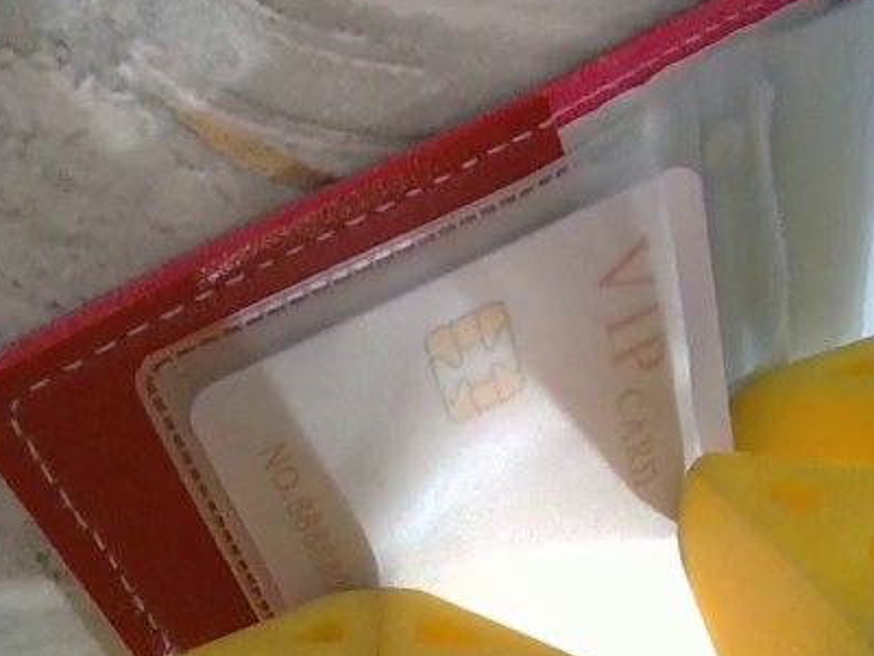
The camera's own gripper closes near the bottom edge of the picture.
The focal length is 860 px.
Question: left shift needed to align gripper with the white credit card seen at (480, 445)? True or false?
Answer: False.

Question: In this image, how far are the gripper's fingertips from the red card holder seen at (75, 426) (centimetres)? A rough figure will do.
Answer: 4

